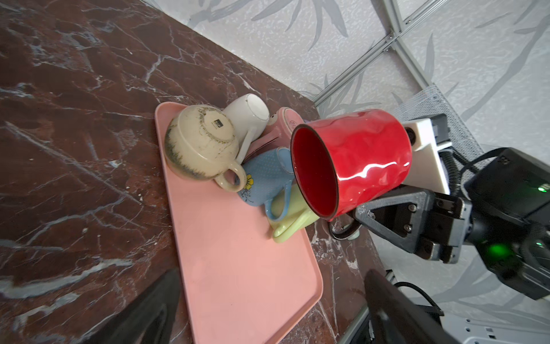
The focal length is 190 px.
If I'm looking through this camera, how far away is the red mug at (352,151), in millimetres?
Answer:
Approximately 155 millimetres
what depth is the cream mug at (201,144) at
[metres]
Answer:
Approximately 0.246 metres
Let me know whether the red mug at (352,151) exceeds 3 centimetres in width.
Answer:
Yes
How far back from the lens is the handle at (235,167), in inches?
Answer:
Approximately 11.6 inches
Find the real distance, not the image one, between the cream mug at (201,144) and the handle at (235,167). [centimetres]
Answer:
Approximately 6.5 centimetres
